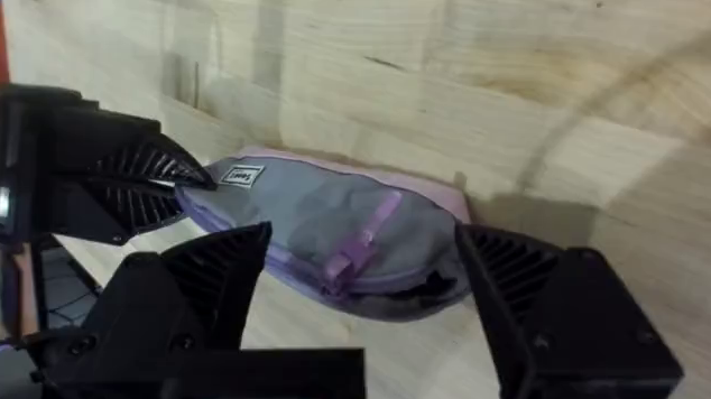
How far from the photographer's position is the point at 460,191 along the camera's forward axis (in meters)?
0.258

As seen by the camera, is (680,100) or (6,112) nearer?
(680,100)

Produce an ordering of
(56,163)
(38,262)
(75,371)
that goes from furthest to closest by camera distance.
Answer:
(38,262) > (56,163) > (75,371)

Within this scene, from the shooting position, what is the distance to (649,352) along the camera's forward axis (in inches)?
3.98

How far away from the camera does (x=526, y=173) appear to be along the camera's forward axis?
0.233 m

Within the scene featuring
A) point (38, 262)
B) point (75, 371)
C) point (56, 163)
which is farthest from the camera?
point (38, 262)

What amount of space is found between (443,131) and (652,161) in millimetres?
110

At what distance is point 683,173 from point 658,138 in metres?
0.019

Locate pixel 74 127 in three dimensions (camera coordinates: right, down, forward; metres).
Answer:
(-0.181, -0.047, 0.265)

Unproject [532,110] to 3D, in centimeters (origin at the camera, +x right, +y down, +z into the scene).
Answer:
(9.7, -4.9, 22.4)

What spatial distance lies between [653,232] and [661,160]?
3.6cm

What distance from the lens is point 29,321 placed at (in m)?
1.509

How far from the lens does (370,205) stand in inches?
9.23

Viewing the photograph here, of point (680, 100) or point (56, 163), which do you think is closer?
point (680, 100)

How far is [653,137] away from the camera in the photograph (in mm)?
194

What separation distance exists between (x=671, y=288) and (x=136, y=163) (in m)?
0.325

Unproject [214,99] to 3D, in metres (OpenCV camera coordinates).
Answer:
(-0.135, -0.097, 0.395)

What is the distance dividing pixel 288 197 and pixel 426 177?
91mm

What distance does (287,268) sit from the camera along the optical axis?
0.728ft

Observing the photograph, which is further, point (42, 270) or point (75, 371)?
point (42, 270)

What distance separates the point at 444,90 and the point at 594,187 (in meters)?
0.101

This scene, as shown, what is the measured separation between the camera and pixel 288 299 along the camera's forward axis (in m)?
0.386

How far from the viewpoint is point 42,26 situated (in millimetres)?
623
